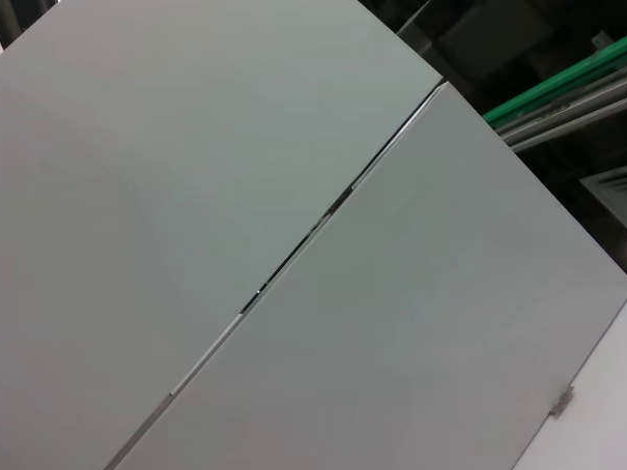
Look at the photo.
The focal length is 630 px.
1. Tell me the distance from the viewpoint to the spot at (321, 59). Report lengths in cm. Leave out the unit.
77.7
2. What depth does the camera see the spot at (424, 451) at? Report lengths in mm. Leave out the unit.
779
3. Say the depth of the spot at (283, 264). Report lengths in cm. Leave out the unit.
73.8
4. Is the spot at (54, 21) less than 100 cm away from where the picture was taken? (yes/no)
Yes
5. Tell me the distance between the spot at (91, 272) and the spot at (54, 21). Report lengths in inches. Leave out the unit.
11.1
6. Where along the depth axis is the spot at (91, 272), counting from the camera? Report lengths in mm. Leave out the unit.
678
